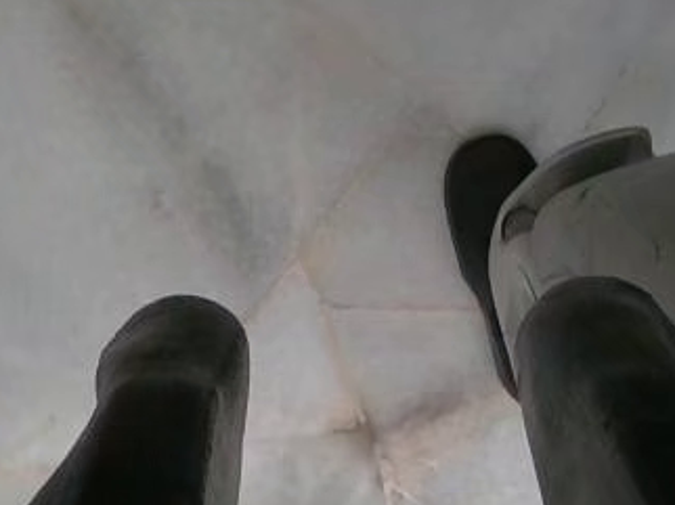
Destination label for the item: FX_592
Compute the depth of pixel (151, 330) in camera coordinates.
=> Roughly 0.090m from the viewpoint.
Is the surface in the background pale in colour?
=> Yes, it is pale.
From pixel (151, 330), how far is pixel (642, 103)?
=> That's roughly 0.529m.
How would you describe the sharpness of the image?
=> Rather soft and slightly blurry
Between the pale tiled floor seen at (22, 103) and pixel (550, 40), what's the distance?
=> Just about 0.354m.
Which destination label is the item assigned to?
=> FX_592
Please tell me the depth of the pale tiled floor seen at (22, 103) as seen from the camera.
=> That's 0.583m.
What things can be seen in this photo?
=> Dark gripper fingers, a grey and black object at the right, and a pale floor
